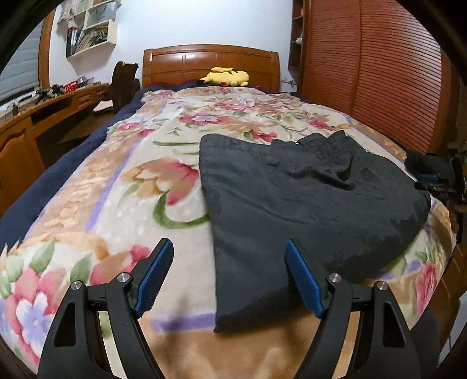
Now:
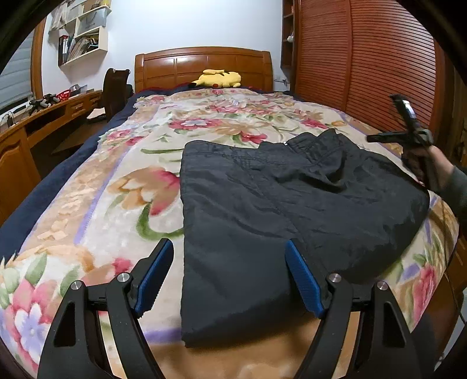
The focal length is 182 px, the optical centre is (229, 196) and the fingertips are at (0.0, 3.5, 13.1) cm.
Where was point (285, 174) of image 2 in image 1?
[299, 170]
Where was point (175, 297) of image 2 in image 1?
[201, 283]
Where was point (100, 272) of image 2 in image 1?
[116, 260]
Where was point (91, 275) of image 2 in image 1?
[106, 262]
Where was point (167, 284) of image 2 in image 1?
[190, 271]
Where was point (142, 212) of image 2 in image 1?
[158, 202]
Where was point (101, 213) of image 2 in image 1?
[114, 201]
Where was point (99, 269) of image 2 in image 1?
[114, 256]
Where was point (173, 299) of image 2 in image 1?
[198, 285]
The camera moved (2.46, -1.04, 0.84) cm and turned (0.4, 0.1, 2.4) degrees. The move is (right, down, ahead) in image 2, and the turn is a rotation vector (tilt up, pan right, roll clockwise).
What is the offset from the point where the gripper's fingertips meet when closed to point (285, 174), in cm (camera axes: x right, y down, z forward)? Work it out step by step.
In image 1: (299, 170)
Lens distortion: too large to triangulate
Depth: about 24.5 cm
Right of the camera: about 7.9 cm
Down from the camera: about -3.1 cm
From the fingertips = (right, down, depth) - fingertips = (7.9, -3.1, 24.5) - (0.0, 3.5, 13.1) = (7.9, -6.6, 11.4) cm
Is that point where the fingertips would close? no
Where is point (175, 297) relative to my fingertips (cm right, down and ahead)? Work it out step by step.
In image 1: (201, 283)
Lens distortion: too large to triangulate
Depth: about 14.7 cm
Right of the camera: about -5.1 cm
Down from the camera: about 9.5 cm
From the fingertips = (right, down, depth) - fingertips = (-5.1, 9.5, 14.7) - (0.0, 3.5, 13.1) = (-5.1, 6.0, 1.6) cm
Is that point where the fingertips would close? no
